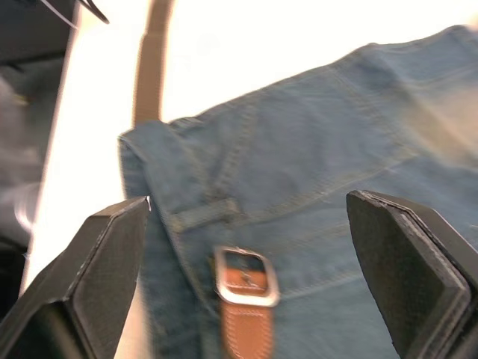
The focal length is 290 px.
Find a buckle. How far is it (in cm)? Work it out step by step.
Position in the image: (269, 299)
Opposite edges: (244, 304), (249, 251)
Size in pixels = √((249 − 244)² + (304 − 251)²) = 53 px
True size ≈ 3.8 cm
Depth = focal length × true size ÷ size in pixels = 290 × 3.8 ÷ 53 = 20.8 cm
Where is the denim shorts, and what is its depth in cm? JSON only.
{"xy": [255, 173], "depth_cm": 26.1}
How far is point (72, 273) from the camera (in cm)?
6.0
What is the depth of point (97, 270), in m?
0.07
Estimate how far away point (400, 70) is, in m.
0.33
